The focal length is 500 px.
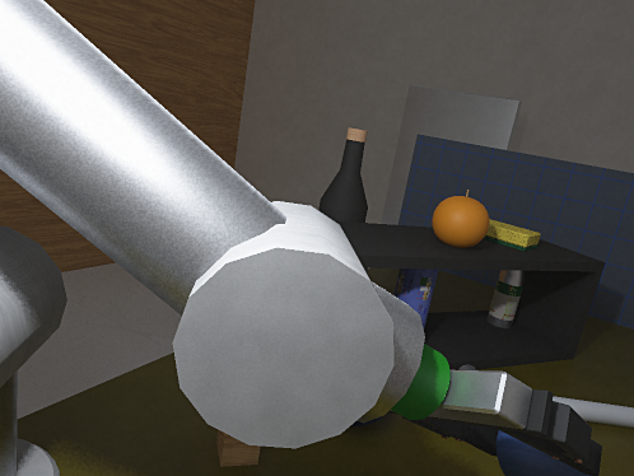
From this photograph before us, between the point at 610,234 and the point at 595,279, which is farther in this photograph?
the point at 610,234

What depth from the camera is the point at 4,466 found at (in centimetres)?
32.1

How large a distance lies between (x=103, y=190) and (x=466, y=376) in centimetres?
22.0

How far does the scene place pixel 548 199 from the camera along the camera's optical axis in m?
1.067

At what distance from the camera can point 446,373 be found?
29.7 cm

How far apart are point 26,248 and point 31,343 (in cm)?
6.3

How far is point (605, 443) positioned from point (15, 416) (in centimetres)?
60.7

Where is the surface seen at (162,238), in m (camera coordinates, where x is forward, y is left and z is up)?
(0.228, 0.070, 0.000)

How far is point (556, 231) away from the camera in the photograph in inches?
41.94

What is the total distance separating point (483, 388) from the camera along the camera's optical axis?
277 millimetres

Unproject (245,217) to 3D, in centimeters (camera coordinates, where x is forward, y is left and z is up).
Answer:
(24.0, 3.4, 1.0)

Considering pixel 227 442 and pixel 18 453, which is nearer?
pixel 18 453

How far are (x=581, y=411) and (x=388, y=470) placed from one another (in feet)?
0.957

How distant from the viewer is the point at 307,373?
0.226 m

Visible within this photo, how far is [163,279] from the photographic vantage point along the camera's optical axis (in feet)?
0.775

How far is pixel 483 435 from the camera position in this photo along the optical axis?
377mm
